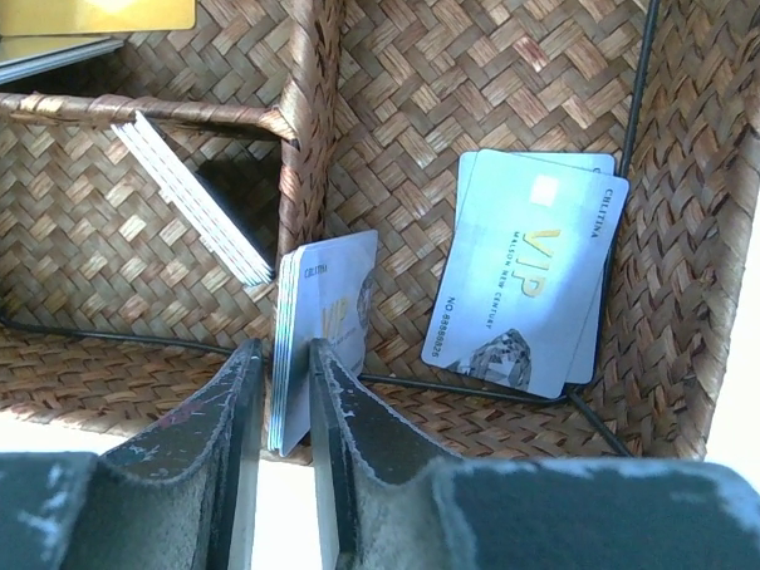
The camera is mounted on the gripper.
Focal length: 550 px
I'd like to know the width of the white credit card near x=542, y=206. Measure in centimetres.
5.2
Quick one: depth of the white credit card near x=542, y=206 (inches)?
7.7
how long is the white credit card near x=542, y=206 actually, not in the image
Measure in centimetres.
8.2
